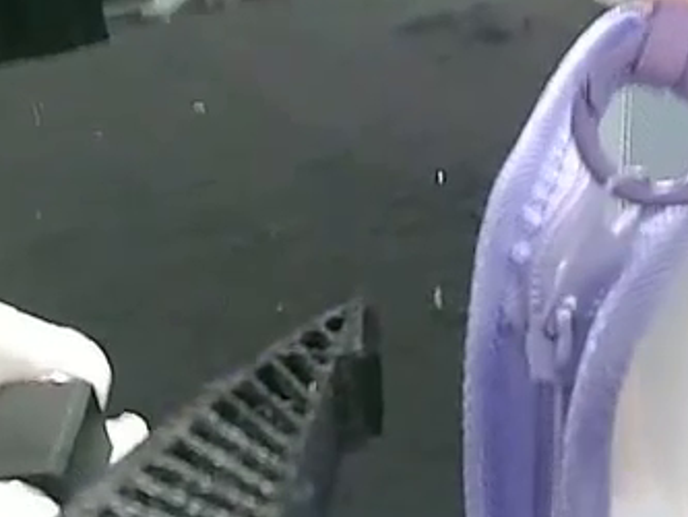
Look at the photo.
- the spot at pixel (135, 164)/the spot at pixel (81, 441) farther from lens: the spot at pixel (135, 164)
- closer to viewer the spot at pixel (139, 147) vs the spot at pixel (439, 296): the spot at pixel (439, 296)
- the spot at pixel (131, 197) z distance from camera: 0.510 m
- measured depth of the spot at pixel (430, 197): 0.488 m
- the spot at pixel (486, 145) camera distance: 0.520 m
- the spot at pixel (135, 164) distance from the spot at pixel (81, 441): 0.329 m
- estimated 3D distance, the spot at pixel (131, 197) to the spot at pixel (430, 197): 0.158 m
